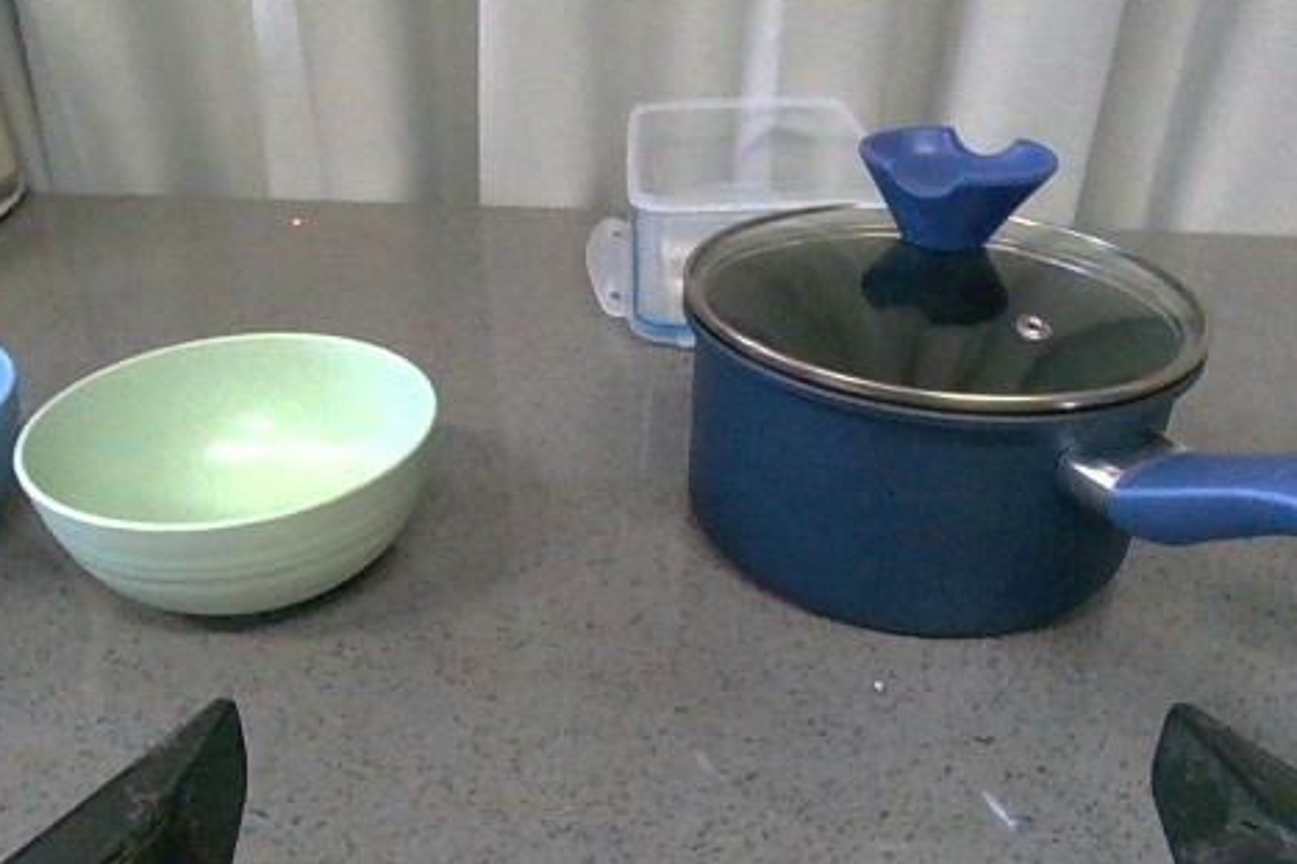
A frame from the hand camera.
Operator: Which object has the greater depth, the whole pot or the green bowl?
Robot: the green bowl
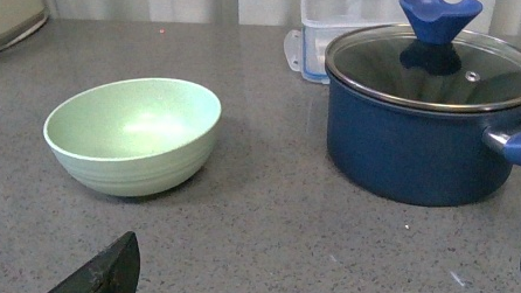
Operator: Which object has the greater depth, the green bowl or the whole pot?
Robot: the green bowl
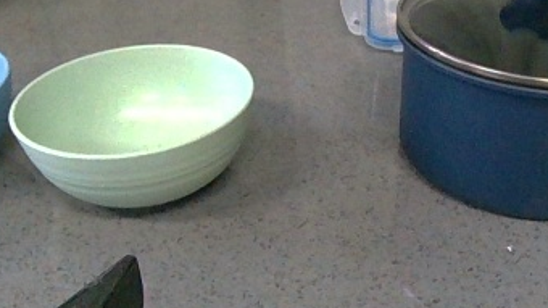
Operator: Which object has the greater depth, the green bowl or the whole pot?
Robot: the green bowl
